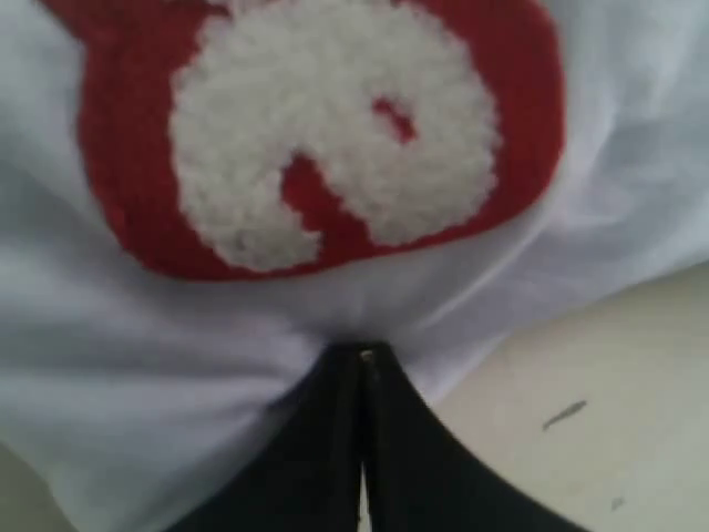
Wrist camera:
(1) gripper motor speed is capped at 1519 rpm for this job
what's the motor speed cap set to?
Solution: 1519 rpm
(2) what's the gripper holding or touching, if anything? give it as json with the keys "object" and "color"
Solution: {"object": "fabric", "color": "white"}
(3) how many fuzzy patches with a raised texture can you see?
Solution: just one
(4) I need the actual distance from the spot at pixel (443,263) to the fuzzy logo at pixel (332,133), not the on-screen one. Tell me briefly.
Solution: It's about 3.6 cm.
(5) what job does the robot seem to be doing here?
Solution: handling or folding some cloth
